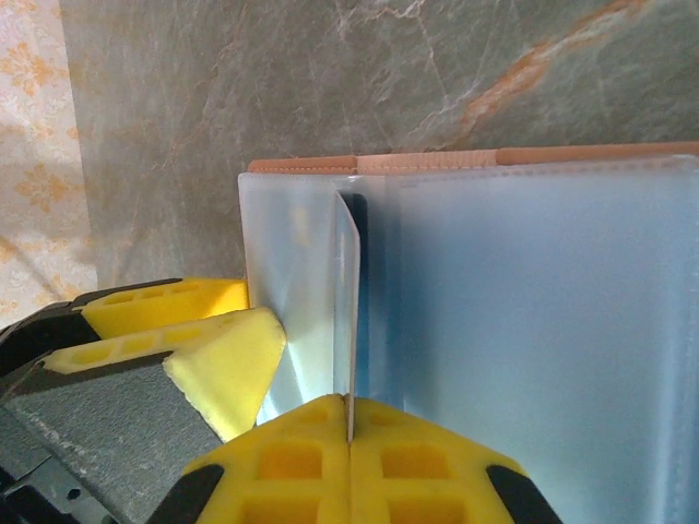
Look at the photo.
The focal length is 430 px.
Q: What is the depth value of the point at column 99, row 481 in centimeters?
A: about 10.7 centimetres
Q: Give the 3D distance separating the point at column 96, row 193 and the point at column 643, row 242. Measure in centimeters.
A: about 48.6 centimetres
Q: depth of the point at column 96, row 193
Measure in centimeters.
A: about 43.3 centimetres
Q: How far back from the lens is the point at column 533, row 447 in centimeters?
A: about 7.8 centimetres
